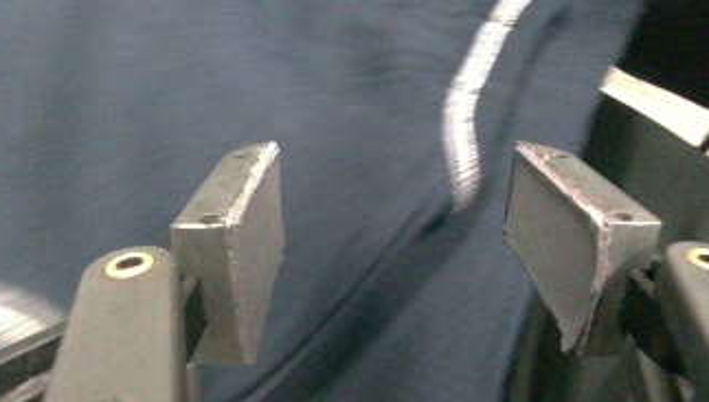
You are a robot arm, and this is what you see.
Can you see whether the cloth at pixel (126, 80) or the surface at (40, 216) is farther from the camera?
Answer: The cloth at pixel (126, 80).
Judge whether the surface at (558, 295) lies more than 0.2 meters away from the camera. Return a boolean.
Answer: False
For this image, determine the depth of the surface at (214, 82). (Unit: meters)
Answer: 0.195 meters.
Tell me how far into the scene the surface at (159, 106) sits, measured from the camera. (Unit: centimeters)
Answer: 18.4 centimeters.
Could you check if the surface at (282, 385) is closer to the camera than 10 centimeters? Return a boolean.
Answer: False
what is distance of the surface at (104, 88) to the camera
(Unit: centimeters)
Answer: 18.3 centimeters.
